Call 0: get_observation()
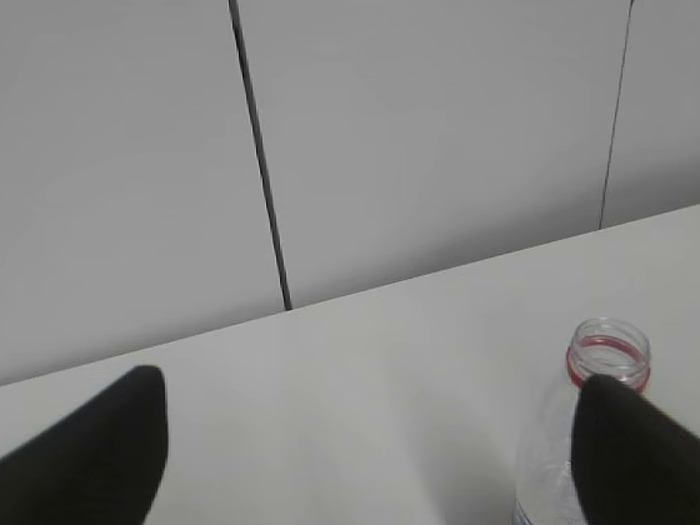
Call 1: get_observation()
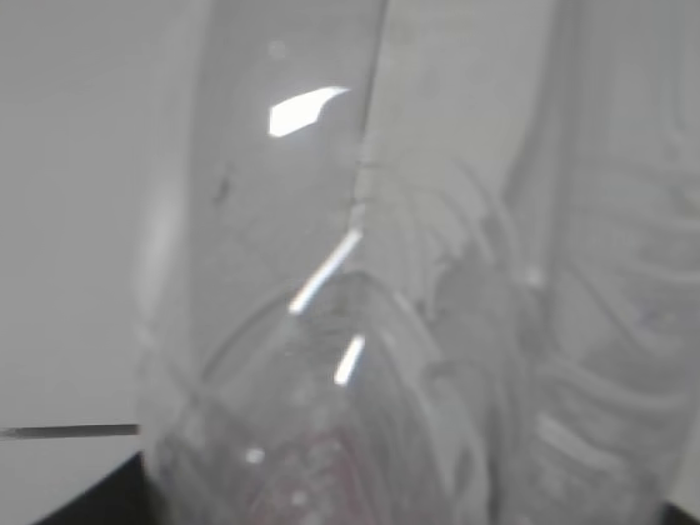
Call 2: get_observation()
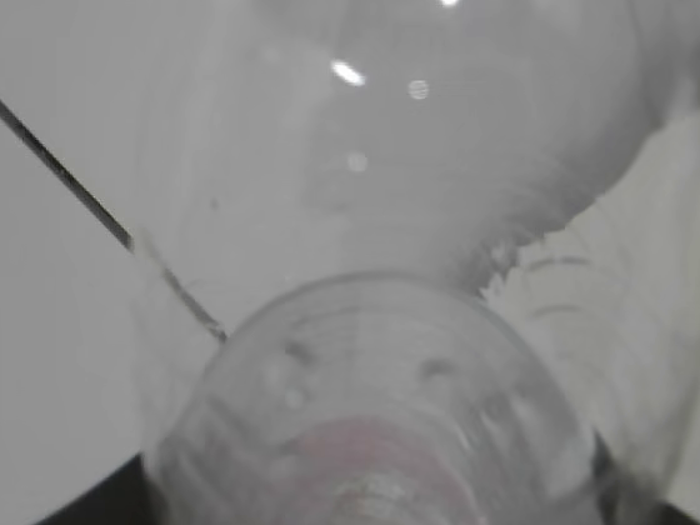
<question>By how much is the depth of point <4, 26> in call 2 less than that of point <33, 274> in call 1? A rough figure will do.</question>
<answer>6 cm.</answer>
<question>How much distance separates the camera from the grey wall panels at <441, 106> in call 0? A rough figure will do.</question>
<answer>Approx. 57 cm.</answer>
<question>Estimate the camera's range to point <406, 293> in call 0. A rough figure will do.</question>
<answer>Approx. 62 cm.</answer>
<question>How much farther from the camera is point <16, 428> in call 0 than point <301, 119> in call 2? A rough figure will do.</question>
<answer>17 cm.</answer>
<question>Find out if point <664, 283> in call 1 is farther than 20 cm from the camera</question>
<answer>Yes.</answer>
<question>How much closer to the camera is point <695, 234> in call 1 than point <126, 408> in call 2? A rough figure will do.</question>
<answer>9 cm.</answer>
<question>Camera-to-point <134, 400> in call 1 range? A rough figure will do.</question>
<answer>Approx. 37 cm.</answer>
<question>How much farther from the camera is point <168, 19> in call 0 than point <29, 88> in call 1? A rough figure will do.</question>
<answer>8 cm.</answer>
